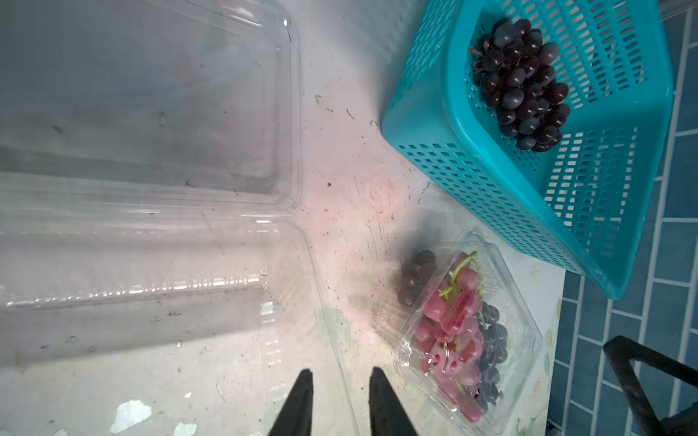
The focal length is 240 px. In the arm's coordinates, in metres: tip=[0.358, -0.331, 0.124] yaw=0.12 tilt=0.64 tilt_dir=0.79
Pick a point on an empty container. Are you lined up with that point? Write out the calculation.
Empty container: at (150, 264)
Going straight down, the gripper lands at: (270, 290)
Error right in the picture ≈ -0.072 m
Error up in the picture ≈ 0.026 m
Picture right, in the arm's axes = (cos(yaw), sin(yaw)) = (cos(0.12), sin(0.12)) = (0.993, 0.120)
Picture up, in the arm's axes = (-sin(yaw), cos(yaw)) = (-0.120, 0.993)
Move = error right × picture right + error up × picture up = -0.072 × (0.993, 0.120) + 0.026 × (-0.120, 0.993) = (-0.075, 0.017) m
Target = tip + move = (0.358, -0.331) + (-0.075, 0.017) = (0.283, -0.314) m
Distance to move = √((-0.075)² + 0.017²) = 0.077 m
Lined up (within 0.02 m)? 0.077 ≥ 0.02, so no
